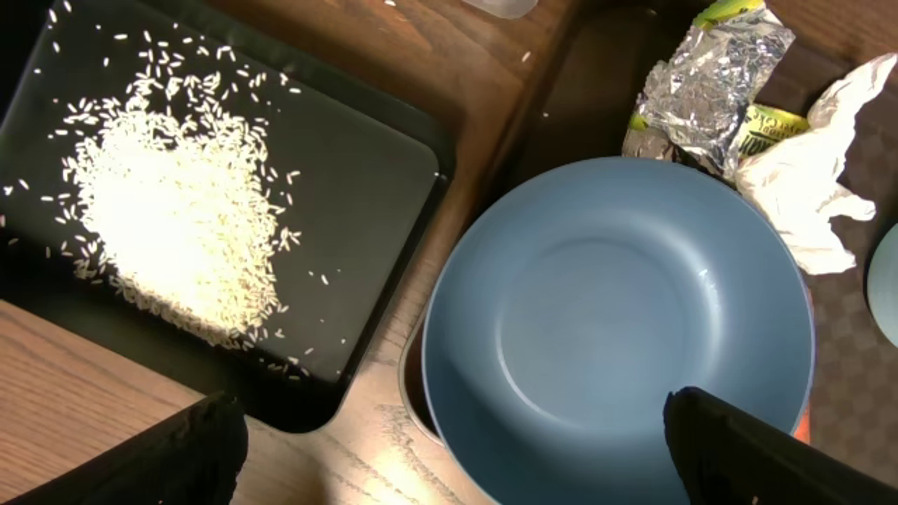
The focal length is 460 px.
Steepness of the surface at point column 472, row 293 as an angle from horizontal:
47 deg
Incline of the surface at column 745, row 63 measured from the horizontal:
34 deg
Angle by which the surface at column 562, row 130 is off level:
0 deg
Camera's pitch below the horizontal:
86 deg
